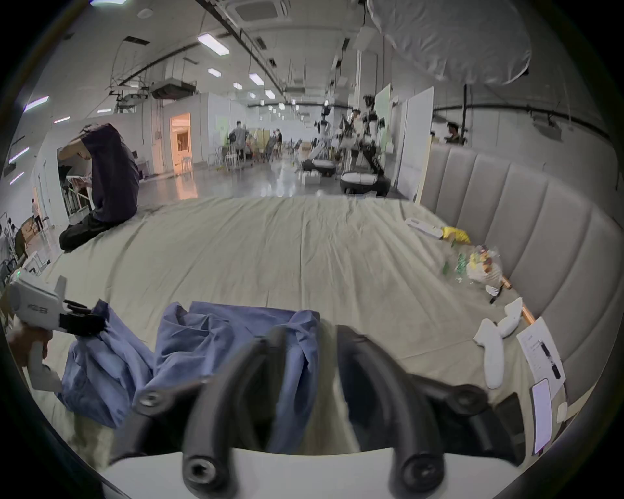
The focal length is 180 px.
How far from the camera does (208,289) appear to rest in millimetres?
316

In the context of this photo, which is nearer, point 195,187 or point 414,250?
point 414,250

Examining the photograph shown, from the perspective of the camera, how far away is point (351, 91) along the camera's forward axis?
192.89 inches

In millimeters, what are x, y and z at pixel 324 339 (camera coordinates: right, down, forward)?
(18, 132, 252)

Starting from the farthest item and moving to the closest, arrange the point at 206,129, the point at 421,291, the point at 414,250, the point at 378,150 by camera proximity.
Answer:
the point at 206,129
the point at 378,150
the point at 414,250
the point at 421,291

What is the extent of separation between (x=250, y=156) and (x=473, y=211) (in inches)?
252.29

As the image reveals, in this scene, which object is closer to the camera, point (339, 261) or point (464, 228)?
point (339, 261)

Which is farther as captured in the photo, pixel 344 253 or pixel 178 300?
pixel 344 253

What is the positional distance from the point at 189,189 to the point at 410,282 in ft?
13.900

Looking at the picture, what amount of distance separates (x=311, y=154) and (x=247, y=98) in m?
4.555

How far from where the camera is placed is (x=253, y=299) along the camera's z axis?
0.309 meters

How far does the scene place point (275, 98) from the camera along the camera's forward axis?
17.102ft

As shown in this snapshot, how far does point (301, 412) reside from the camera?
0.145 metres

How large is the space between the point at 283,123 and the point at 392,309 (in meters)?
7.093

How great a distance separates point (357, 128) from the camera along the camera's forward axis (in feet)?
6.861

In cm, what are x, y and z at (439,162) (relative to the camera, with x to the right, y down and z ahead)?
(58.1, -40.1, 65.3)

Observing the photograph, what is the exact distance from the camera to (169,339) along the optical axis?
164mm

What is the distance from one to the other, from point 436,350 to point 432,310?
87 mm

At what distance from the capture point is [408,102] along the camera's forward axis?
218.9 cm

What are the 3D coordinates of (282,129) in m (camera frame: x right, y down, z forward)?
(-1.067, -4.289, 5.611)

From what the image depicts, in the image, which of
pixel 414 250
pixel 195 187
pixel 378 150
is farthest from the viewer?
pixel 195 187

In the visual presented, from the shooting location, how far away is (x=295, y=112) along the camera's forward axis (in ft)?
17.621

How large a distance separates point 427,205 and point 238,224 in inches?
33.43
